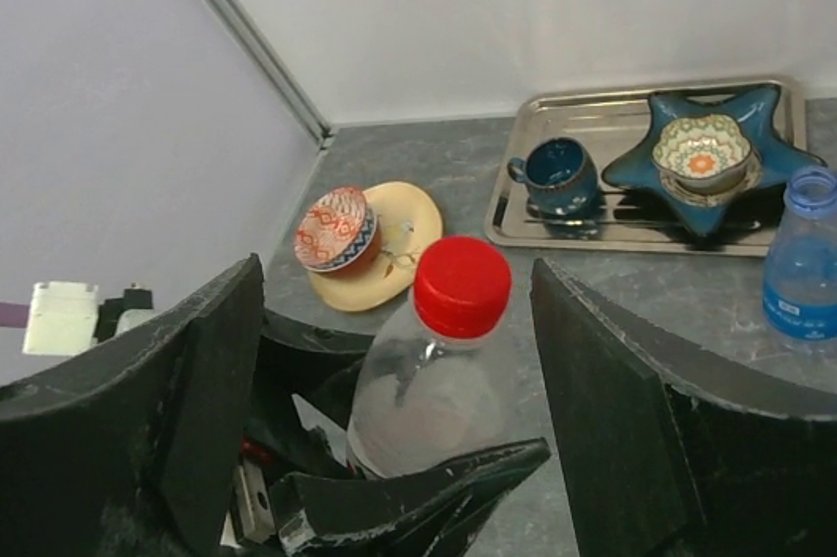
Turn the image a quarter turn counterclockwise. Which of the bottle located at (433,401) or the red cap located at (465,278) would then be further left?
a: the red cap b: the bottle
a
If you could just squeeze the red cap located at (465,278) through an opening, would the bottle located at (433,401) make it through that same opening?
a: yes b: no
b
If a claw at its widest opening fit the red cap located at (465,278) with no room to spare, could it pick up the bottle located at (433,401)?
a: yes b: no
b
